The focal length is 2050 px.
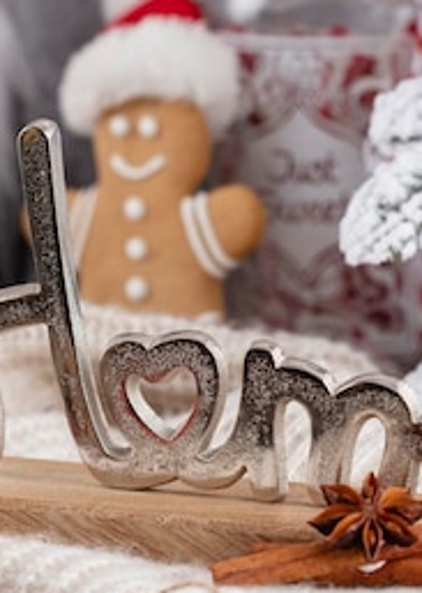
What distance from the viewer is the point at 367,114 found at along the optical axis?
3.74ft

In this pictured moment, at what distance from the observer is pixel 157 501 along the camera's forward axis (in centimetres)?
79

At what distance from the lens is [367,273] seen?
1165mm

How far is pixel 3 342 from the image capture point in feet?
3.44

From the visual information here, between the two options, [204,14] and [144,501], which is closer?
[144,501]

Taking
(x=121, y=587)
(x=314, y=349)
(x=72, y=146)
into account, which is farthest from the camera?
(x=72, y=146)

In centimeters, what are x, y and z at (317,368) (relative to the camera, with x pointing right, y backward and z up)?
(4, -76, -3)

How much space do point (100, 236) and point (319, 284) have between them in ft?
0.42

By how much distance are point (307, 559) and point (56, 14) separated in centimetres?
71

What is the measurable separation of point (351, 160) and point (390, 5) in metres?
0.09

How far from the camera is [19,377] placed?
1.04 m

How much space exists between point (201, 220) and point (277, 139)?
7cm

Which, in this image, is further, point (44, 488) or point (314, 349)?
point (314, 349)

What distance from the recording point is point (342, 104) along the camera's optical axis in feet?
3.74

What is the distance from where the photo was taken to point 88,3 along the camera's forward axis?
1.37 meters

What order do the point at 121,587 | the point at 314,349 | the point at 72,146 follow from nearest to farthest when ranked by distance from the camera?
the point at 121,587 < the point at 314,349 < the point at 72,146

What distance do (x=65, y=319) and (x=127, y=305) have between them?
35 centimetres

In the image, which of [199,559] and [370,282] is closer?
[199,559]

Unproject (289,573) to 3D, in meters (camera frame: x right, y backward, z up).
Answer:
(0.03, -0.73, -0.10)

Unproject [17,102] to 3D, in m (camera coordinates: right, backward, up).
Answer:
(-0.12, -1.24, 0.12)

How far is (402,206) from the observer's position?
34.6 inches

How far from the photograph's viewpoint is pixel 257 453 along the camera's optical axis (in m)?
0.77

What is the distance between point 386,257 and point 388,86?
0.92ft
